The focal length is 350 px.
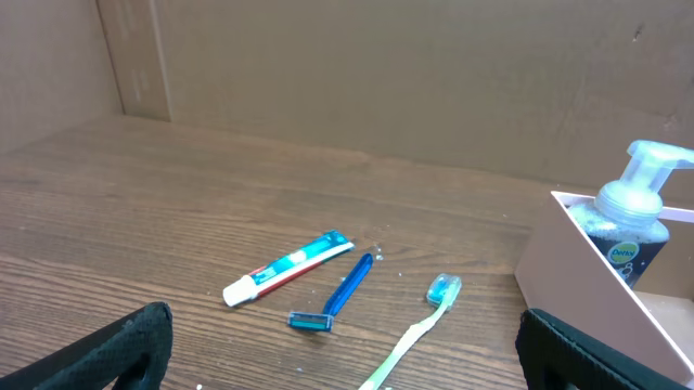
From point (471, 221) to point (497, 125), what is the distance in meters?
0.193

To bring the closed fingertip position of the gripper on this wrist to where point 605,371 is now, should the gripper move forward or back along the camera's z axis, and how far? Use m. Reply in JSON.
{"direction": "back", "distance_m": 0.031}

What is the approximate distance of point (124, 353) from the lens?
0.074 meters

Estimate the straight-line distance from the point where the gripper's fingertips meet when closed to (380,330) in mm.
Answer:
218

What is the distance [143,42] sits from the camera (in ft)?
1.924

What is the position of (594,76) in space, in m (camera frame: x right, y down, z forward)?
(0.353, -0.173, 0.501)

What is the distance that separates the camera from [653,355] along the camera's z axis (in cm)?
18.7

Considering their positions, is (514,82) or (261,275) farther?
(514,82)

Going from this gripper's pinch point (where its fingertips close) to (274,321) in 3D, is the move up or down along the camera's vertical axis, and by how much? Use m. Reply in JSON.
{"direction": "down", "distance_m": 0.071}

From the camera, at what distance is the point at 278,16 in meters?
0.530

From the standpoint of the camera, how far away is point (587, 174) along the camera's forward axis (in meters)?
0.577

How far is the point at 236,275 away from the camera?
334mm

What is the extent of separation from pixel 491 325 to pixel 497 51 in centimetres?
38.7

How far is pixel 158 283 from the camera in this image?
316 millimetres

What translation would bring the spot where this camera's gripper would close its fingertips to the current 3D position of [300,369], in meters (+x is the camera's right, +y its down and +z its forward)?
(-0.035, 0.095, 0.164)

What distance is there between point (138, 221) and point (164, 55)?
343 millimetres

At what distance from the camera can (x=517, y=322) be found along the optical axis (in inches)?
12.60

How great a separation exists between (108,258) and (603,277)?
0.417 metres

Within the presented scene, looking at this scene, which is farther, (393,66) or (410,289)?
(393,66)

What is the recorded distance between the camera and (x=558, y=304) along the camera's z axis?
28.6cm

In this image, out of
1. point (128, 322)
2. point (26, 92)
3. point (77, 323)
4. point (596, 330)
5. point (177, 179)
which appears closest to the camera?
point (128, 322)

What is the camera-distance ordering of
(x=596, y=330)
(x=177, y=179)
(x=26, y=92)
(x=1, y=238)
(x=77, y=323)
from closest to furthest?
(x=596, y=330) < (x=77, y=323) < (x=1, y=238) < (x=177, y=179) < (x=26, y=92)

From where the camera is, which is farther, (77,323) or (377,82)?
(377,82)

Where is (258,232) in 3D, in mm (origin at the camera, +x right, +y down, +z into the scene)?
(-102, 40, 396)

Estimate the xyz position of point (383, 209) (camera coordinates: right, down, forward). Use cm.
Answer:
(4.5, 1.7, 46.4)

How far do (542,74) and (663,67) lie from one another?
15.5 centimetres

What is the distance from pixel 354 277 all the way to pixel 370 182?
0.218m
